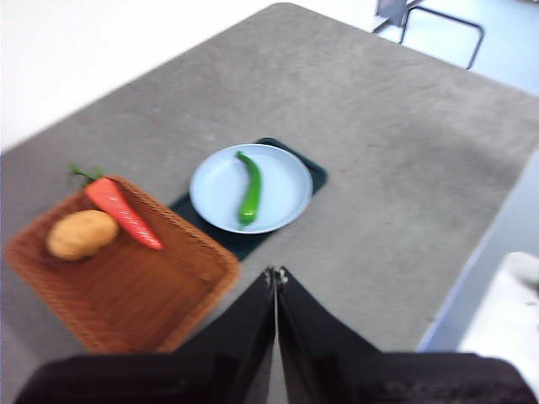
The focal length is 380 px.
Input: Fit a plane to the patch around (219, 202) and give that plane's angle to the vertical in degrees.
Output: About 89°.
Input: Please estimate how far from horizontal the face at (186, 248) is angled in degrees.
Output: About 59°.
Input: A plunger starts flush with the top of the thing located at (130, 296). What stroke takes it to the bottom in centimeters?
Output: About 5.0 centimeters.
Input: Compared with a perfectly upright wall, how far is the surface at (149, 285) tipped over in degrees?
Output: About 89°.
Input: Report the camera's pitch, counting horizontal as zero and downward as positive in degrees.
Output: About 51°.
